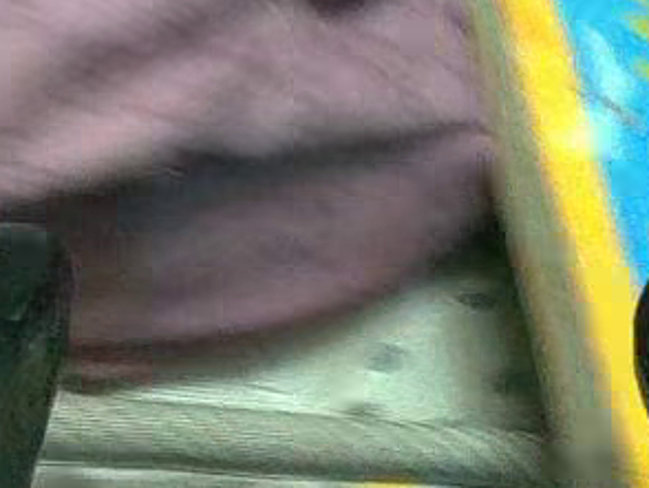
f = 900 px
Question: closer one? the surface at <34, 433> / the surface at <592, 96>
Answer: the surface at <34, 433>

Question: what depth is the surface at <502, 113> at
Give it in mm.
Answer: ~171 millimeters

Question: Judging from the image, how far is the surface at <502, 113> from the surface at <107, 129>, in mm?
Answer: ~84 millimeters

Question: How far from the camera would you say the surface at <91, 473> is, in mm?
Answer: ~146 millimeters

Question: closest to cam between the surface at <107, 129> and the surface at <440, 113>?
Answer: the surface at <107, 129>

